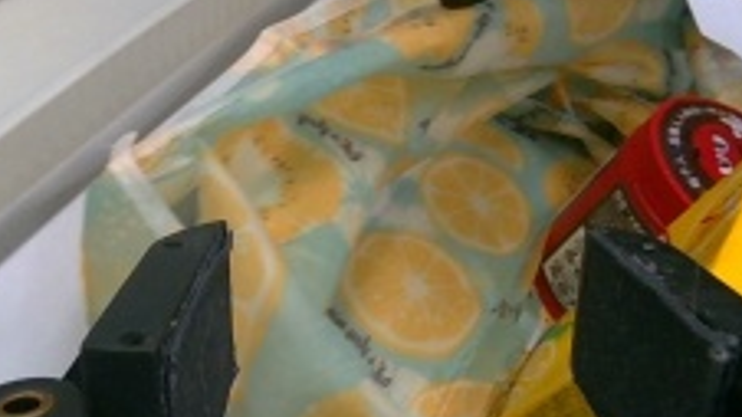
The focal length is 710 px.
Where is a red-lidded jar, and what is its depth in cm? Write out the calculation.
Pixel: (700, 136)
Edge pixels: (542, 293), (727, 107)
Span in the image = sqrt((727 - 542)**2 + (293 - 107)**2) = 262 px
Real span ~ 8.7 cm
Distance = focal length * real span / span in the image = 710 * 8.7 / 262 = 23.6 cm
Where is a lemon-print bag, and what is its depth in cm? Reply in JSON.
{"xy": [389, 146], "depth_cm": 21.4}
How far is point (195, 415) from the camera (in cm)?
8.2
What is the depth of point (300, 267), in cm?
16.3
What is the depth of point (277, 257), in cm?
13.3
